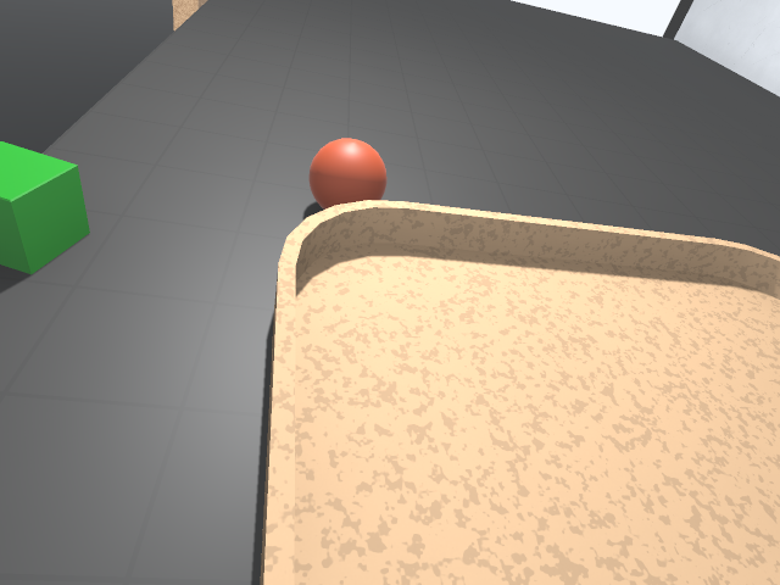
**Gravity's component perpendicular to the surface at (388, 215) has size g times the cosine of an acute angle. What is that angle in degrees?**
Around 90°

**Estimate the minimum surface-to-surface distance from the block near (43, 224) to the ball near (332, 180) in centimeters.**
Around 9.9 centimetres

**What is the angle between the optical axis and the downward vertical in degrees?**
Around 52°

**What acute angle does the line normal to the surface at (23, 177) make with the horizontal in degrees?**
Around 90°

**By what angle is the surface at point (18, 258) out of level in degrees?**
Around 90°

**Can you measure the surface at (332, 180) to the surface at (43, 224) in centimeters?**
Around 11.8 centimetres

